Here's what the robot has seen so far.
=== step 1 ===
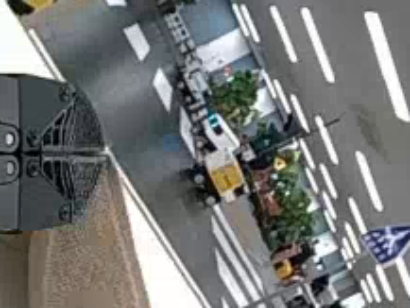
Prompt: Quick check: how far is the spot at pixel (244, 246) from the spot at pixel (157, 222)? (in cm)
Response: 427

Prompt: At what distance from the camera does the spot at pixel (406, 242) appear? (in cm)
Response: 330

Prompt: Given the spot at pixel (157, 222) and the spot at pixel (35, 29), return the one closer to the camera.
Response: spot at pixel (35, 29)

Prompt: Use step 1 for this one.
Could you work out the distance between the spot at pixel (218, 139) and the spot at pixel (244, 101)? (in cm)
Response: 254

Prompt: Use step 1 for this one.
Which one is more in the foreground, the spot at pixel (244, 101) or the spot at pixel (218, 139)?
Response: spot at pixel (218, 139)

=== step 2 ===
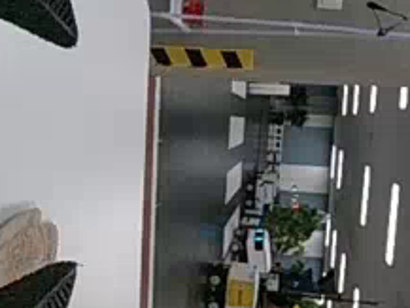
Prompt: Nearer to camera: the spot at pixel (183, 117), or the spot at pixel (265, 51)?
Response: spot at pixel (265, 51)

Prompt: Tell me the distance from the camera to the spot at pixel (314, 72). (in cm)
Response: 224

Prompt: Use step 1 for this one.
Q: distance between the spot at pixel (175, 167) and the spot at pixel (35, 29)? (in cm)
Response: 269

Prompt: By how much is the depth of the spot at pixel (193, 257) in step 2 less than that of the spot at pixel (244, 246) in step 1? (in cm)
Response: 282

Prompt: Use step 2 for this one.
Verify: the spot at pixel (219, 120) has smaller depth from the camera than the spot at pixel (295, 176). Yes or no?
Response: Yes.

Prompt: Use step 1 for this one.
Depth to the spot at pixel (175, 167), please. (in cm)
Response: 538

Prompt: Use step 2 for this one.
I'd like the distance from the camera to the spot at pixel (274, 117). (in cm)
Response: 1218

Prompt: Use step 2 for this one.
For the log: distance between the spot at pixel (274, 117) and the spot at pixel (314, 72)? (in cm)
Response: 1007

